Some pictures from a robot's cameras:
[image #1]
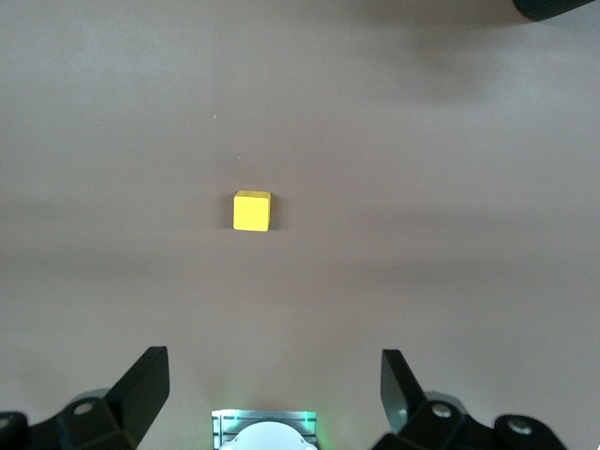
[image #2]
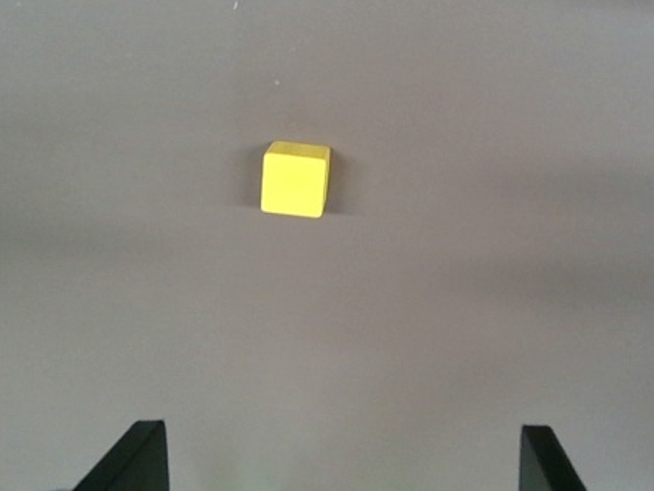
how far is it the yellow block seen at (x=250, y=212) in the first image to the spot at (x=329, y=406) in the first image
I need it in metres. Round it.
0.41 metres
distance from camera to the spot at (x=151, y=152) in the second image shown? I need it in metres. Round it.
0.54 metres
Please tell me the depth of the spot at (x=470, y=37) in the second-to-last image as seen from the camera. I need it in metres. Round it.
0.51 metres
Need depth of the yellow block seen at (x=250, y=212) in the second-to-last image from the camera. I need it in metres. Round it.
0.52 metres
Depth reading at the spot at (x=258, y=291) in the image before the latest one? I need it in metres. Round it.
0.61 metres
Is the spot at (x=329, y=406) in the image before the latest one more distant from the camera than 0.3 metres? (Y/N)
Y
